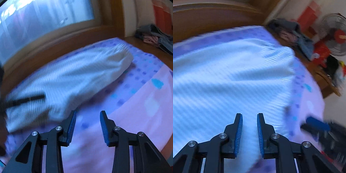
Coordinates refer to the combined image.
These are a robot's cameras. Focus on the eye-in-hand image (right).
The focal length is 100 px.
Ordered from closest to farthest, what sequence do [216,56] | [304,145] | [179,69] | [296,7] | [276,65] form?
[304,145] → [179,69] → [216,56] → [276,65] → [296,7]

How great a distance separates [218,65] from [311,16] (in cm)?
92.7

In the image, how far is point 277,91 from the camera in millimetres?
200

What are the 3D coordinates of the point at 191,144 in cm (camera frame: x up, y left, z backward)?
(-4.5, 5.1, -5.6)

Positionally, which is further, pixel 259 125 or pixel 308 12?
pixel 308 12

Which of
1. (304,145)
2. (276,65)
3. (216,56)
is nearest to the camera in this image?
(304,145)

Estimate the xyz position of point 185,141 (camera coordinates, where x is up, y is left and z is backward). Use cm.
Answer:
(-6.6, 8.7, -8.5)

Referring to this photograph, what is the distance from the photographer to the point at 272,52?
0.277m

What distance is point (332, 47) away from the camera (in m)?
0.858

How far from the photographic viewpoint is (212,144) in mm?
61

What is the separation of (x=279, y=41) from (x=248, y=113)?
0.517m

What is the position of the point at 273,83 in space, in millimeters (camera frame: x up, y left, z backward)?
(7, -28, -204)

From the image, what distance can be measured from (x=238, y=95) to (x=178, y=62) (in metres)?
0.112

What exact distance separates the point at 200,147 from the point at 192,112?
62 mm

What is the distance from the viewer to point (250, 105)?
0.158 m

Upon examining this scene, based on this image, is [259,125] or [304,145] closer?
[304,145]

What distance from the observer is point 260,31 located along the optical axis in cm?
40.1

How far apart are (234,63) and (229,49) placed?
0.043 metres

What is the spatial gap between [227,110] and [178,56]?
13.0 centimetres

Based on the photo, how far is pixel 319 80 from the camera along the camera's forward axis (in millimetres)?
832

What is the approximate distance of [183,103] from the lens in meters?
0.103

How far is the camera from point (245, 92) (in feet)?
0.535

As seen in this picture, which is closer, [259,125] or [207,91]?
[259,125]
